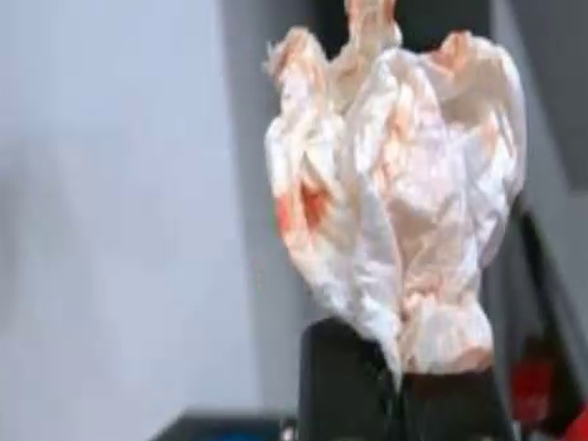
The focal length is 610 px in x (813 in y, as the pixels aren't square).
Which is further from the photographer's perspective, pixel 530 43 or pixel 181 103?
pixel 530 43

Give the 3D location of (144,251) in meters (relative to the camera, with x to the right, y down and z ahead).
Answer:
(-0.188, 0.031, 0.783)

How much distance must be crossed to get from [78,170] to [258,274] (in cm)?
25.6

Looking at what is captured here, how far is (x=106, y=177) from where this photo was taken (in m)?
0.79

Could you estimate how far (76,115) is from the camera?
79.8cm

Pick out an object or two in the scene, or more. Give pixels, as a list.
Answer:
- tissue [399, 208]

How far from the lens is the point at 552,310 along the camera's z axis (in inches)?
99.10

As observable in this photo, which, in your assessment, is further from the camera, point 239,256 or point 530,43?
point 530,43

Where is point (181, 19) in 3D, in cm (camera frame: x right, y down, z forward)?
(-12.7, -17.0, 72.7)

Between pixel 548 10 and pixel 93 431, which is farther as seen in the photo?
pixel 548 10

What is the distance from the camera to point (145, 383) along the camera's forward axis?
0.81 m

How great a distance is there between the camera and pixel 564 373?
2.54m

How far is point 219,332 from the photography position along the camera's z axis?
2.475 feet

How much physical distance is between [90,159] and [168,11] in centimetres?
17.9

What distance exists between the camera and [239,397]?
29.66 inches

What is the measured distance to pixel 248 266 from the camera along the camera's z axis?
0.74 meters

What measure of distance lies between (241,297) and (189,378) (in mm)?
115

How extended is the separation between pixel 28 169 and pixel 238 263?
0.32m
